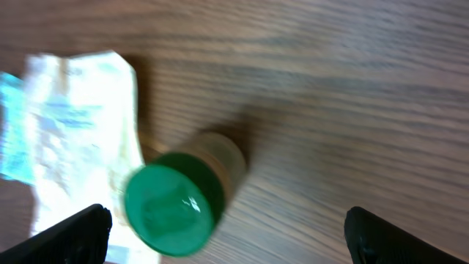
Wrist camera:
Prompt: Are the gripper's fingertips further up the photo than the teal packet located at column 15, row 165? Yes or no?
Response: No.

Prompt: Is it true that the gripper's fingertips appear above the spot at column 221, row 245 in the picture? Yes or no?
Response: Yes.

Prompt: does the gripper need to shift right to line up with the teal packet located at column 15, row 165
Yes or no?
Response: no

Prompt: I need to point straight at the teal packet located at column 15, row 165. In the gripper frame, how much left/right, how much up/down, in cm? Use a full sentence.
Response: Move the gripper 25 cm to the left and 8 cm down.

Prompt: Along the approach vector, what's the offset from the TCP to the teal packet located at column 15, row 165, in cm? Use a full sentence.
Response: In the gripper's forward direction, the gap from the tips to the teal packet located at column 15, row 165 measures 16 cm.

